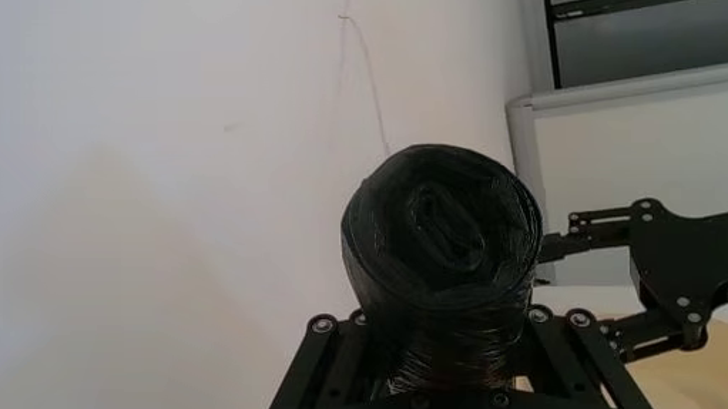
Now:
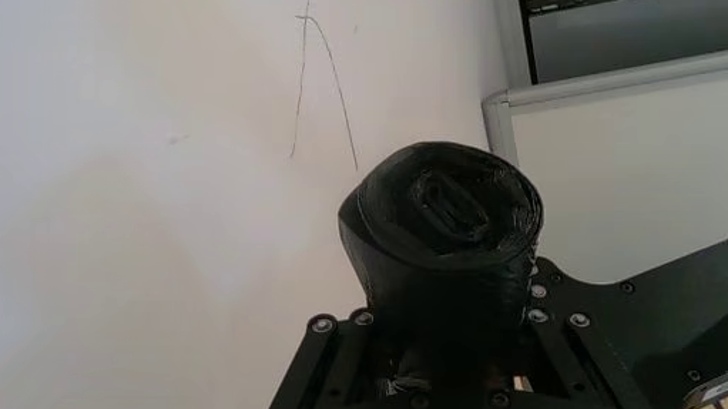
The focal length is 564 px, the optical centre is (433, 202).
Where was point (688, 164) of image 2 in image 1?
[710, 172]
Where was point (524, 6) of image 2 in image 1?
[550, 12]
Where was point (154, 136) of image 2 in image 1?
[211, 121]
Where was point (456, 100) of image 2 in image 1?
[481, 102]
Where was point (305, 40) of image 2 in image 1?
[344, 39]
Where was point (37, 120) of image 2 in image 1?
[116, 102]
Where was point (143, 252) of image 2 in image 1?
[198, 228]
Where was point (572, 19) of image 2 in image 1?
[596, 25]
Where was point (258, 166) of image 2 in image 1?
[299, 154]
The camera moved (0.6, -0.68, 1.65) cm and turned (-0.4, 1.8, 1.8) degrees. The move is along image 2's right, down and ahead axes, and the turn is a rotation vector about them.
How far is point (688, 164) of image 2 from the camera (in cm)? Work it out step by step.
Match in image 1: (710, 172)
Lens distortion: small
Without the rotation = (710, 172) rotated by (0.4, -1.8, -1.8) degrees = (687, 160)
Disparity in y = 160 - 164 = -4 px, too small to triangulate
Estimated depth ~ 83.5 cm
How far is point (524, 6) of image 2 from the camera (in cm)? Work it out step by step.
Match in image 1: (550, 12)
Lens distortion: small
Without the rotation = (550, 12) rotated by (0.4, -1.8, -1.8) degrees = (526, 5)
Disparity in x = 526 - 524 = 2 px, too small to triangulate
Estimated depth ~ 116.2 cm
